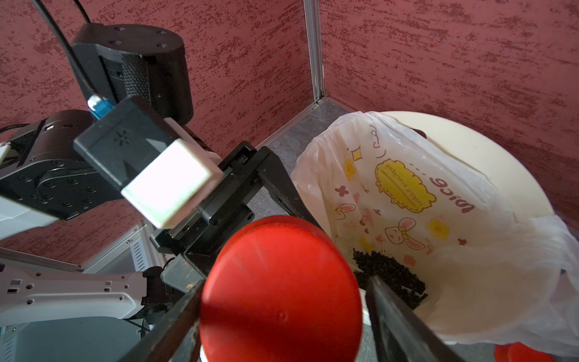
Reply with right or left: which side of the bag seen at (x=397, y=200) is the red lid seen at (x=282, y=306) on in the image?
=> left
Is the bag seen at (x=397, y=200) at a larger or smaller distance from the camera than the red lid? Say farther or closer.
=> farther
